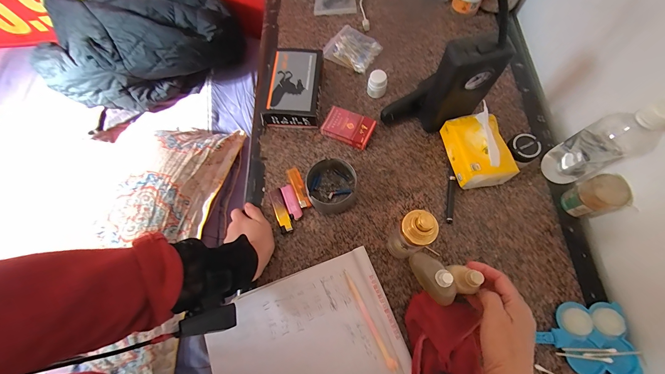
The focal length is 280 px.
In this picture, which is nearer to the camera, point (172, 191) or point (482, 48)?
point (482, 48)

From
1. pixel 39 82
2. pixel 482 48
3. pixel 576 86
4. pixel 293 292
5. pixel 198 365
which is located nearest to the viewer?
pixel 482 48

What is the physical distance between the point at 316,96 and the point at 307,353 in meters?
0.428

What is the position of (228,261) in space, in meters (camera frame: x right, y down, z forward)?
(-0.138, 0.099, 0.371)

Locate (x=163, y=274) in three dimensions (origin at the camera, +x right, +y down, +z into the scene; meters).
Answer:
(-0.176, 0.092, 0.291)

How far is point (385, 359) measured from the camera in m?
0.392

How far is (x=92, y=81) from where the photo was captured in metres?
0.861

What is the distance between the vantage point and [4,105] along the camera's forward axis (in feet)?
3.388

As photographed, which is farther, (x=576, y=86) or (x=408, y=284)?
(x=576, y=86)

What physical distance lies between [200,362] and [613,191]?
863 mm

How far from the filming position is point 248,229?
444 millimetres

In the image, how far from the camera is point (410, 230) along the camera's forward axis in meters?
0.327

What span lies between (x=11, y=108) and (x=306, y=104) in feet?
4.131

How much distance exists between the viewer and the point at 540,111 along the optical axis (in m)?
0.539

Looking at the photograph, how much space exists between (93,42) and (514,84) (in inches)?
44.21

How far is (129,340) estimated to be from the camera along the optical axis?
60.2 centimetres

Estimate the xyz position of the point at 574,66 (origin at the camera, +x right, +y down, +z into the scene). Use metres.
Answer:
(0.425, -0.212, 0.491)

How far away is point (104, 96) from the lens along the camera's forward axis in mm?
896

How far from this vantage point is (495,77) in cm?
40.8

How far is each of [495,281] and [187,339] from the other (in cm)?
66.5

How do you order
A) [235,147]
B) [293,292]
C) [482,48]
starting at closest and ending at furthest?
1. [482,48]
2. [293,292]
3. [235,147]

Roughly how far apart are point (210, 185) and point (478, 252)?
0.674 meters
